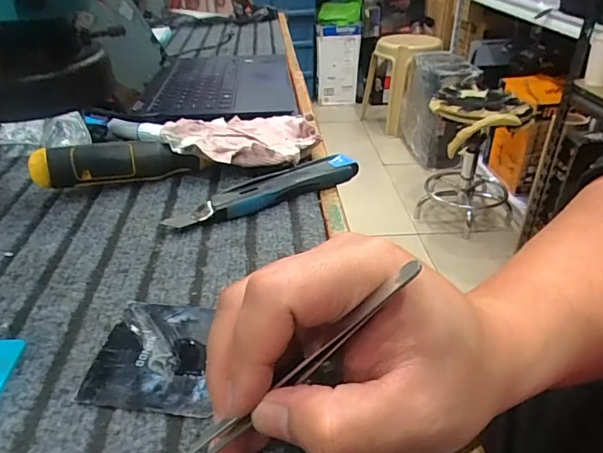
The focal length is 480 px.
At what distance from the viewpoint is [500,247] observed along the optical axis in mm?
1755

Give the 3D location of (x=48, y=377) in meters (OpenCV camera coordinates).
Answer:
(-0.137, 0.081, 0.248)

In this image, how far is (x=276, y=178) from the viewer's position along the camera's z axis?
1.384 feet

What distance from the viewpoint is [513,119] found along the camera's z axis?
163.7 centimetres

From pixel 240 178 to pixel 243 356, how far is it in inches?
11.95

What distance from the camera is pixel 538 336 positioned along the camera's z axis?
8.93 inches

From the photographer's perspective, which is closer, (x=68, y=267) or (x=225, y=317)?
(x=225, y=317)

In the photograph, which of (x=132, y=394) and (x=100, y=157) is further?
(x=100, y=157)

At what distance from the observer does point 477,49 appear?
2542 mm

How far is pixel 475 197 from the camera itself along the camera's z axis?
76.08 inches

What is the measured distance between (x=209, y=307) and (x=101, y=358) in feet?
0.229

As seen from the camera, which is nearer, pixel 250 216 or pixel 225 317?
pixel 225 317

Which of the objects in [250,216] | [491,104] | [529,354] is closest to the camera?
[529,354]

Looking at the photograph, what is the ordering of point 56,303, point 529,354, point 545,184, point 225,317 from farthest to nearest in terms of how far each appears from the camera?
point 545,184 > point 56,303 > point 529,354 > point 225,317

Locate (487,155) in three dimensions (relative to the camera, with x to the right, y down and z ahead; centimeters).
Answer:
(80.2, -30.6, 214.0)

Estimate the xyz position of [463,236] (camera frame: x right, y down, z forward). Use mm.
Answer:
(603, 40, 1826)

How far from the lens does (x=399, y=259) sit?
18.1 centimetres

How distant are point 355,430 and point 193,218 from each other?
0.251 meters

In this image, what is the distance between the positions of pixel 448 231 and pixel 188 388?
1736 millimetres

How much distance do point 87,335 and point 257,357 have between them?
0.159 metres

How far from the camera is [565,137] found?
4.617 ft

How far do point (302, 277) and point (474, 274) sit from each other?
1529 mm

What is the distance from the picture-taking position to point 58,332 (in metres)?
0.275
